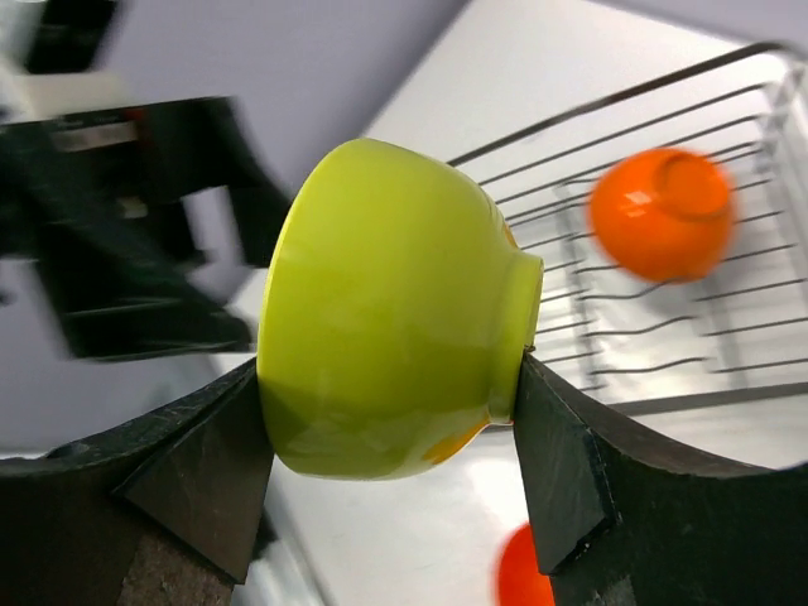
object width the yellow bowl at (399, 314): 6.7 cm.
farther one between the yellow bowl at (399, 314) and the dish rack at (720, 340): The dish rack.
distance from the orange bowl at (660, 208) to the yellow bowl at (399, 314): 30.7 cm.
